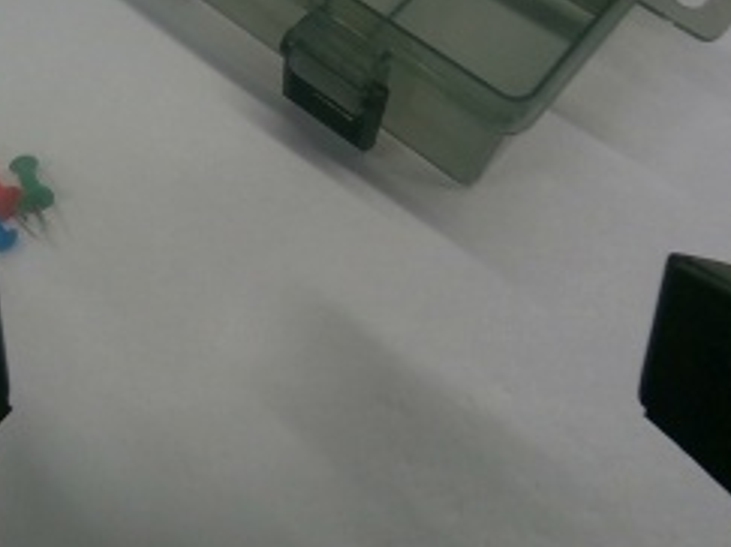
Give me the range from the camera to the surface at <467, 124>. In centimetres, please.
Close to 14.1 cm.
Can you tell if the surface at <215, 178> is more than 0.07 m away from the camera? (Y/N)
Y
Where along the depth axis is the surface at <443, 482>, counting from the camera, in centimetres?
Roughly 14.6 cm.
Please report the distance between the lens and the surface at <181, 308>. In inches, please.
Depth: 6.0 in.
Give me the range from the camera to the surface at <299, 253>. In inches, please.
Its depth is about 6.2 in.
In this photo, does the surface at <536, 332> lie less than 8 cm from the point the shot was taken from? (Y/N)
N
